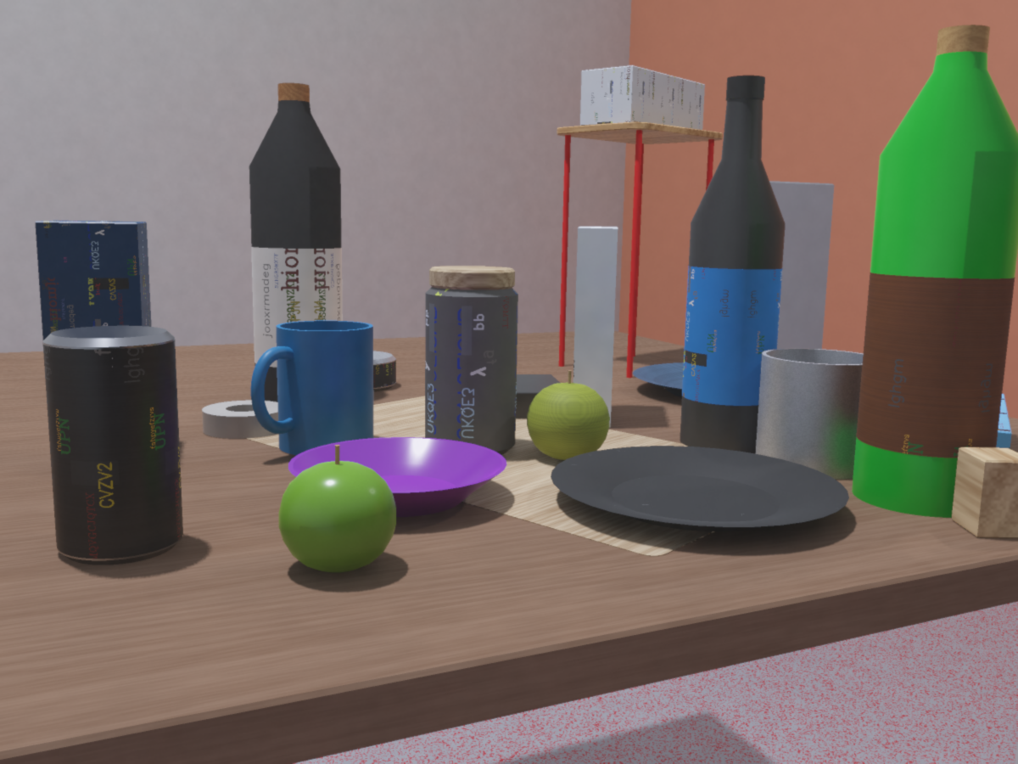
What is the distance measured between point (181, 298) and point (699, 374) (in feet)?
10.143

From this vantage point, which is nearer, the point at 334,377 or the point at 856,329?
the point at 334,377

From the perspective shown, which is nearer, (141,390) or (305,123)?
(141,390)

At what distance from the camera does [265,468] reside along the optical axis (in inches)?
27.51

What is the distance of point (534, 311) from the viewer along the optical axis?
4707 mm

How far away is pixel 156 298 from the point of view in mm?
3454

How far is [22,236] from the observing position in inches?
123.27

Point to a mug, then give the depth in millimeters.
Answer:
(318, 384), 722 millimeters

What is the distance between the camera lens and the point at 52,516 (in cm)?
57.9

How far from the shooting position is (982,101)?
581 mm

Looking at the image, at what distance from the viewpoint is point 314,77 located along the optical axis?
3.743 meters

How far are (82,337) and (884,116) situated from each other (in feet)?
13.132

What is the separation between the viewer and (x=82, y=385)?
48.0cm

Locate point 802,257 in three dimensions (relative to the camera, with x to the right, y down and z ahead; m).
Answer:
(0.784, -0.332, 2.496)

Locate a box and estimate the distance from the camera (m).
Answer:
(640, 98), 1.093 m

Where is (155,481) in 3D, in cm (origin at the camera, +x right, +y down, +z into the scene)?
(-19.0, 5.4, 50.4)

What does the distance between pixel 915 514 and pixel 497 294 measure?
1.088 ft

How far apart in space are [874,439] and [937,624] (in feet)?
7.791

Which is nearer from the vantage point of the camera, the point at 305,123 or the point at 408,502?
the point at 408,502
